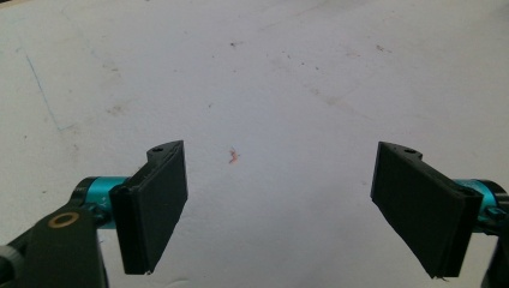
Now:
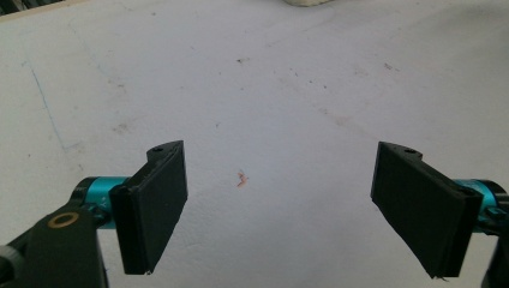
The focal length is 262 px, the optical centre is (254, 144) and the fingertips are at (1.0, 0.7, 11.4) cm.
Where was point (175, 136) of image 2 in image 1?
[169, 116]
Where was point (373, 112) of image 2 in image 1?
[364, 92]
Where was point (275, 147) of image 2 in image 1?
[266, 125]
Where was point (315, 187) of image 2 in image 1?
[305, 163]
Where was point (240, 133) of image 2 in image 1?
[232, 113]
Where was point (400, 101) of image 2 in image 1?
[391, 81]
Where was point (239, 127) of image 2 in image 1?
[231, 108]
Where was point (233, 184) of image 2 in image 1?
[225, 161]
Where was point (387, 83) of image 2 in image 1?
[378, 64]
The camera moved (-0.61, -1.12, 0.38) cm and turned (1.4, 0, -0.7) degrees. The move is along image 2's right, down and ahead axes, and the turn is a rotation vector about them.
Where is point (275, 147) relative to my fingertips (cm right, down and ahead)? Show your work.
Same point in image 1: (266, 125)
Lens distortion: small
Corrected for the turn = (266, 125) rotated by (-1.4, 0, 0.7) degrees = (266, 132)
Parallax in y = 132 - 147 = -15 px
Pixels from centre = 132 - 144 = -12 px
Depth = (focal length * move down - pixels from centre * move ahead) / parallax = (262 * (-1.12) - (-12) * 0.38) / (-15) = (-293.44 - (-4.56)) / (-15) = -288.88 / (-15) = 19.3 cm
Right of the camera = (x - centre x) * depth / focal length = (275 - 254) * 19.3 / 262 = 1.5 cm
Down from the camera = (y - centre y) * depth / focal length = (147 - 144) * 19.3 / 262 = 0.2 cm
From the fingertips = (right, down, depth) - fingertips = (1.5, 0.2, 19.3) - (1.0, 0.7, 11.4) = (0.5, -0.5, 7.9) cm
Between the fingers? no
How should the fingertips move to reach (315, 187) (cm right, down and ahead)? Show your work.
Same point in image 1: (305, 163)
Lens distortion: small
Corrected for the turn = (305, 163) rotated by (-1.4, 0, 0.7) degrees = (305, 170)
Parallax in y = 170 - 187 = -17 px
Pixels from centre = 170 - 144 = 26 px
Depth = (focal length * move down - pixels from centre * move ahead) / parallax = (262 * (-1.12) - 26 * 0.38) / (-17) = (-293.44 - 9.88) / (-17) = -303.32 / (-17) = 17.8 cm
Right of the camera = (x - centre x) * depth / focal length = (315 - 254) * 17.8 / 262 = 4.1 cm
Down from the camera = (y - centre y) * depth / focal length = (187 - 144) * 17.8 / 262 = 2.9 cm
From the fingertips = (right, down, depth) - fingertips = (4.1, 2.9, 17.8) - (1.0, 0.7, 11.4) = (3.1, 2.2, 6.4) cm
Between the fingers? no
